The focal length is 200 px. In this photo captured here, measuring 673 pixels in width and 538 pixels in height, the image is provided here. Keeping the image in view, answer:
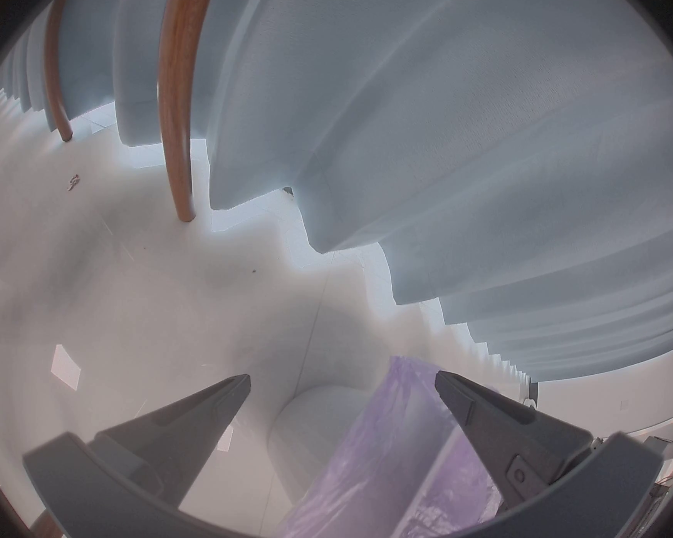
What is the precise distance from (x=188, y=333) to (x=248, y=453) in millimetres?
195

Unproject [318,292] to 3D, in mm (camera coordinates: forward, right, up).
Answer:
(345, -31, -42)

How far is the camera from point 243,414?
22.3cm

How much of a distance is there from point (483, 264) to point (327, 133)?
0.282 meters

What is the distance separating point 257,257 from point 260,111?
207 mm

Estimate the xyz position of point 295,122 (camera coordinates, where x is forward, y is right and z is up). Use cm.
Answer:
(18.8, -4.5, 16.0)

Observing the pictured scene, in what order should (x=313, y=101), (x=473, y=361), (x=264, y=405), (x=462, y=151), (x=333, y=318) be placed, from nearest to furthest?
(x=462, y=151), (x=313, y=101), (x=264, y=405), (x=333, y=318), (x=473, y=361)

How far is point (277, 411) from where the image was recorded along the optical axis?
0.246 m

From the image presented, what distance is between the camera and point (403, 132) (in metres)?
0.165

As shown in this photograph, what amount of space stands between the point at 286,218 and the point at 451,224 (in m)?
0.283

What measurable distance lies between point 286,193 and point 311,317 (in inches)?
9.39

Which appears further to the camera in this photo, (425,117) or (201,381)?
(201,381)

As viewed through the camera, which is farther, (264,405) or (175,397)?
(264,405)

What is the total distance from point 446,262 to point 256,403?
364 millimetres

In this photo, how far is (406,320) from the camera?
1.485 ft

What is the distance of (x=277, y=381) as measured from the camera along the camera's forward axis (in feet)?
0.856

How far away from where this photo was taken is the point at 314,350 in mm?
307

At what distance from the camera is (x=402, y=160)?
17.5 centimetres

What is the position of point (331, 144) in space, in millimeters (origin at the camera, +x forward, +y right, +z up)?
(235, -6, 161)

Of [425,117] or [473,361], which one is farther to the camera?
[473,361]

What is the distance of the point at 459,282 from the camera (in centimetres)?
28.7

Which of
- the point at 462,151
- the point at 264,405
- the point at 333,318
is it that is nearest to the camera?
the point at 462,151

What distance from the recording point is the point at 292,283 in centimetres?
32.3
